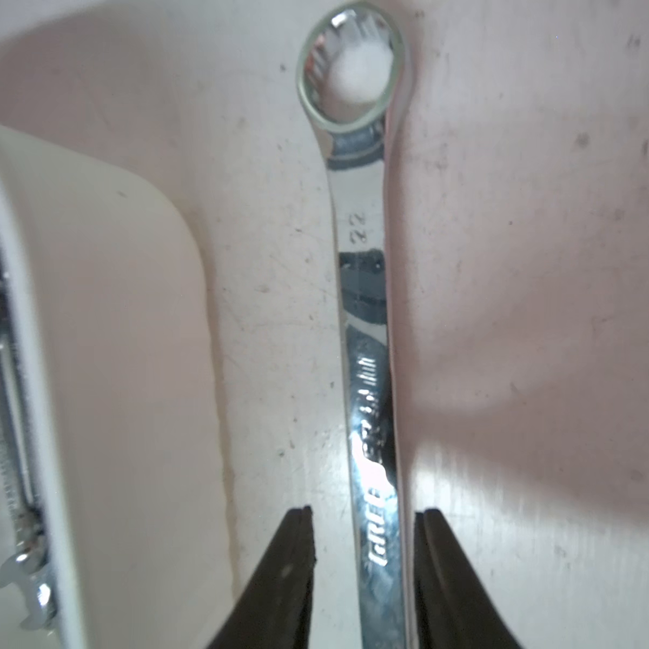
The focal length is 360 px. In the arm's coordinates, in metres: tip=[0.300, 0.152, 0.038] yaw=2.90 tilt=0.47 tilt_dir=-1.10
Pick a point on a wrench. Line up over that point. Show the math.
Wrench: at (369, 338)
Spot straight below the gripper: (400, 481)
Error right in the image ≈ -0.011 m
Error up in the image ≈ 0.043 m
Image right, in the arm's axes = (cos(yaw), sin(yaw)) = (cos(2.90), sin(2.90)) = (-0.971, 0.239)
Image up, in the arm's axes = (-sin(yaw), cos(yaw)) = (-0.239, -0.971)
Move = error right × image right + error up × image up = -0.011 × (-0.971, 0.239) + 0.043 × (-0.239, -0.971) = (0.000, -0.044) m
Target = tip + move = (0.300, 0.152) + (0.000, -0.044) = (0.300, 0.108) m
Distance to move = √(0.000² + (-0.044)²) = 0.044 m
Lined up before moving (within 0.02 m)? 0.044 ≥ 0.02, so no
